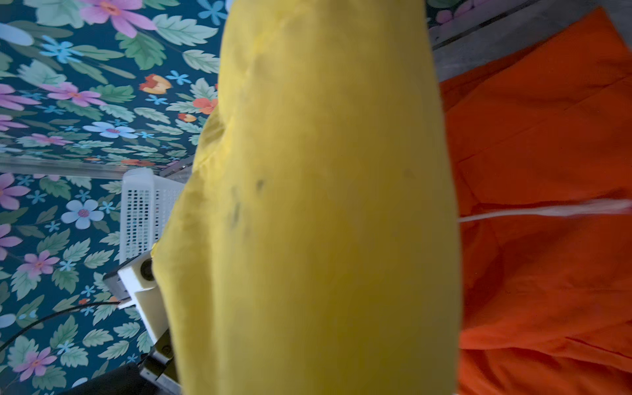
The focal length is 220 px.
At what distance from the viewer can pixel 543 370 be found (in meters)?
0.196

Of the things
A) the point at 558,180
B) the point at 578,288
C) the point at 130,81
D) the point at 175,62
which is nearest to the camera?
the point at 578,288

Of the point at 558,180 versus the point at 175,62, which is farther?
the point at 175,62

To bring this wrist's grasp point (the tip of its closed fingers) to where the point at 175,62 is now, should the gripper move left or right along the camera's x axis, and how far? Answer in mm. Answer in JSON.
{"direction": "left", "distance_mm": 221}

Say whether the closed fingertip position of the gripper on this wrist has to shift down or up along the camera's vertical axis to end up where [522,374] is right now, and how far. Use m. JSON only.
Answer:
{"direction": "down", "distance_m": 0.111}

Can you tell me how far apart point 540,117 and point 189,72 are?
452 millimetres

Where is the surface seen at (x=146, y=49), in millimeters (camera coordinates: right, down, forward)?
(-244, -174, 289)

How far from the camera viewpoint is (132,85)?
1.161 ft

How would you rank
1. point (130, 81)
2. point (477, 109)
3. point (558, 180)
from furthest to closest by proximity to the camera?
1. point (130, 81)
2. point (477, 109)
3. point (558, 180)

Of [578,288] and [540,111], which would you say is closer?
[578,288]

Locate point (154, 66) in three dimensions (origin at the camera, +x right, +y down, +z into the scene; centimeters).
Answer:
(-25.5, -16.9, 31.8)

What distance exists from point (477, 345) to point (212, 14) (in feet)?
1.450

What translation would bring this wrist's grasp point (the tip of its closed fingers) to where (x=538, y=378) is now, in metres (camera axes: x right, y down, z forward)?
(0.186, 0.108, 0.103)

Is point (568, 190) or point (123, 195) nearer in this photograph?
point (568, 190)

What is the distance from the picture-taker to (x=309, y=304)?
0.074 meters

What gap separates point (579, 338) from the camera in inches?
7.20

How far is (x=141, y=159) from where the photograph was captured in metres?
0.684

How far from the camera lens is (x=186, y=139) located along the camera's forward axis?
56.5 cm

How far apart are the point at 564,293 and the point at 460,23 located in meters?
0.299

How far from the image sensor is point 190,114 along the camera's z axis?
0.452 metres

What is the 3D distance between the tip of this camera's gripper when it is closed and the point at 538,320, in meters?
0.219

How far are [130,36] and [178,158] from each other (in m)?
0.500

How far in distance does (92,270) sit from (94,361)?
261 millimetres

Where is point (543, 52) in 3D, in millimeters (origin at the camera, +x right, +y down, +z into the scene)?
(214, -131, 222)

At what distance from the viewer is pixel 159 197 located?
1.872ft

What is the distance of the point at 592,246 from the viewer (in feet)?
0.626

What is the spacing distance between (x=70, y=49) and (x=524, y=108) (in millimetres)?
542
